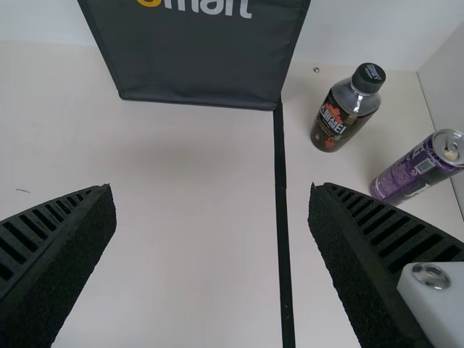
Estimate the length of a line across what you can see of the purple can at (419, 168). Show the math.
Real size ≈ 5.4 cm
Edge pixels: (410, 151), (429, 186)
Size in the image = √((429 − 410)² + (186 − 151)²) = 40 px
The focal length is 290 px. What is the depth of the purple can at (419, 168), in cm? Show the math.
Depth = focal length × real size ÷ size in the image = 290 × 5.4 ÷ 40 = 39.1 cm
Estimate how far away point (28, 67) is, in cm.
54.4
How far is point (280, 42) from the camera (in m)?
0.408
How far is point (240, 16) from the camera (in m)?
0.372
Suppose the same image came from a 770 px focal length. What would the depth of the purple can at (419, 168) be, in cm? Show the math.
Depth = focal length × real size ÷ size in the image = 770 × 5.4 ÷ 40 = 104.0 cm
